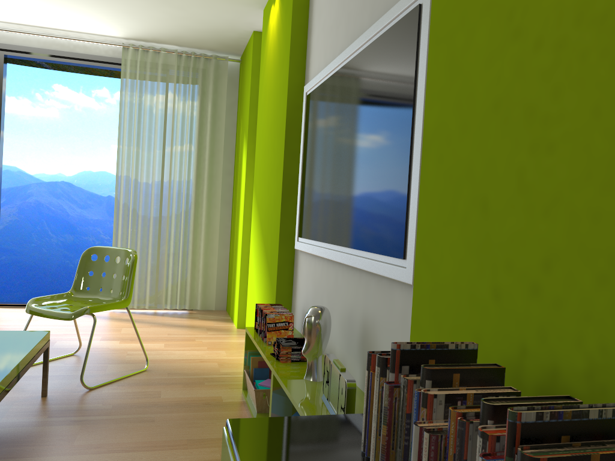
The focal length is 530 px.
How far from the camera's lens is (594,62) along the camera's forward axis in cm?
85

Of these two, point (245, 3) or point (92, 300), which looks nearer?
point (92, 300)

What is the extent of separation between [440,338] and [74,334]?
3.65 meters

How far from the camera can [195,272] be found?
5397mm

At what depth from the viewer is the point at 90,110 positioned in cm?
1094

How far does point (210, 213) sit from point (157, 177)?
628mm

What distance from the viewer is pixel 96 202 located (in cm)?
1104

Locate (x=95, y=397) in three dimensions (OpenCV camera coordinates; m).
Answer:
(-1.13, 0.89, 2.84)

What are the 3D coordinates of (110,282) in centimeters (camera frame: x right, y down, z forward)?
(-127, 34, 343)

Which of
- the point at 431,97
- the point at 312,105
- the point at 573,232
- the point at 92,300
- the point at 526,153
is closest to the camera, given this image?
the point at 573,232

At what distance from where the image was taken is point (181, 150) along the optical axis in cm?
530

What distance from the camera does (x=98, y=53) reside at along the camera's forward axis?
5.19 m

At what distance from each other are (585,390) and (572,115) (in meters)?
0.45

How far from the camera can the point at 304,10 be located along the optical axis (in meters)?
3.16

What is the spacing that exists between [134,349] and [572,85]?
11.7 ft

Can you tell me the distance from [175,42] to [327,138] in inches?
128

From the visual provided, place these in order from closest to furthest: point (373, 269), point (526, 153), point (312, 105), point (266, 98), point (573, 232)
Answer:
1. point (573, 232)
2. point (526, 153)
3. point (373, 269)
4. point (312, 105)
5. point (266, 98)

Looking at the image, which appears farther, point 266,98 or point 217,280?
point 217,280

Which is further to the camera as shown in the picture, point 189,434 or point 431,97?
point 189,434

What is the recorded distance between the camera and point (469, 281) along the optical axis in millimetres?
1171

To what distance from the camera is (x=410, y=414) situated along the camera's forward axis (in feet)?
2.81

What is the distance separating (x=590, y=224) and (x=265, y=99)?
3.29 meters

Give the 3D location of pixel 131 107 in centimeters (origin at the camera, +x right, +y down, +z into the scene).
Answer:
(-171, -120, 518)
